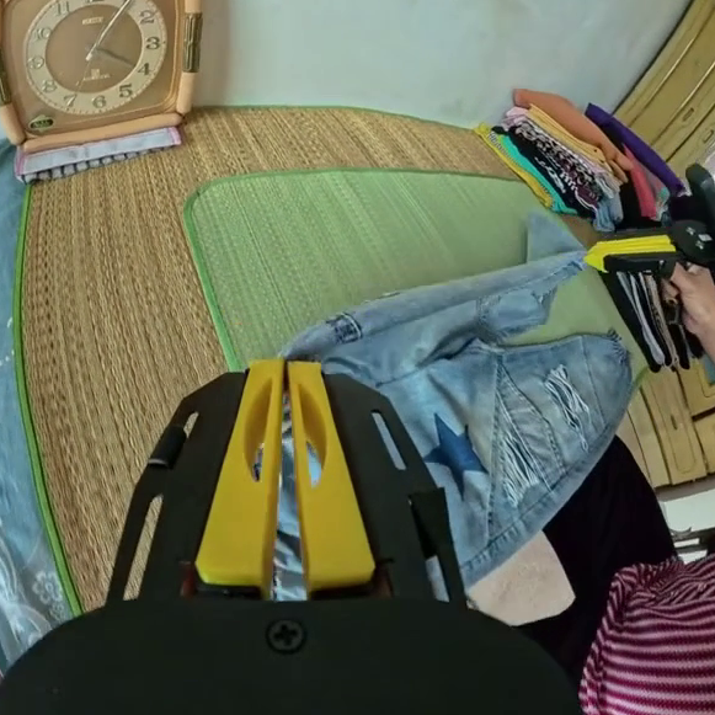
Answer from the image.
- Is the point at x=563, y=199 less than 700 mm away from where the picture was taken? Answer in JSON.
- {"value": false}
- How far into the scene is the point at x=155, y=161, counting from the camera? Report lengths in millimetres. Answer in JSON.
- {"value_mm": 463}
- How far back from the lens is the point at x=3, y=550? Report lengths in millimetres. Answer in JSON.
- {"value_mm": 186}
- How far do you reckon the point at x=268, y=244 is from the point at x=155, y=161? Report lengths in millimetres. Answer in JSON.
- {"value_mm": 265}
